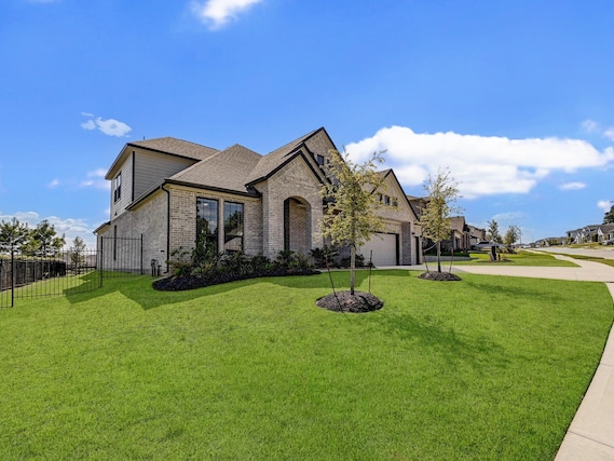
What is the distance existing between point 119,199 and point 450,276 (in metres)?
21.7

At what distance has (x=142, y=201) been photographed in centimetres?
1590

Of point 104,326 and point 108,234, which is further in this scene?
point 108,234

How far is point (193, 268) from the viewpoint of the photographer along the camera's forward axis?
1131cm

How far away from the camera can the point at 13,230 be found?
1314 inches

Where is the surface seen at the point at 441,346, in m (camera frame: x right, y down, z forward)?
(2.39, 2.04, 5.19)

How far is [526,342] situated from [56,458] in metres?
6.78

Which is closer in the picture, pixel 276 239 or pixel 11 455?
pixel 11 455

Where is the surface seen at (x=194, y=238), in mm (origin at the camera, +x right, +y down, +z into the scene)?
(-4918, 332, 13257)

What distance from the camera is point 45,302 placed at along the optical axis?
9.46 metres

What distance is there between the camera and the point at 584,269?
16.4 metres

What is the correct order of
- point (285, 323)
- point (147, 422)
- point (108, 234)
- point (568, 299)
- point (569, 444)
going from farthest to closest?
1. point (108, 234)
2. point (568, 299)
3. point (285, 323)
4. point (147, 422)
5. point (569, 444)

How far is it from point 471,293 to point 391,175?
576 inches

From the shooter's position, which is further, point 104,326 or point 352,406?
point 104,326

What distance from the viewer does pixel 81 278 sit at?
1815cm

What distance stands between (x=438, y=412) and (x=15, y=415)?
497cm

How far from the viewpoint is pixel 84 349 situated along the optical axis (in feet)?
18.2

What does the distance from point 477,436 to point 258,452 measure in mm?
2206

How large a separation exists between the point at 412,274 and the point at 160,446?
12390 millimetres

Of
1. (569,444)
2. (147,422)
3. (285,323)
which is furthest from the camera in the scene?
(285,323)

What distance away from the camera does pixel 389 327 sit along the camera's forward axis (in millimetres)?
6020

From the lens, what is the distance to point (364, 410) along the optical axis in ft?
11.4

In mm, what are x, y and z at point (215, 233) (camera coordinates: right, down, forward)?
(-4209, 149, 13860)
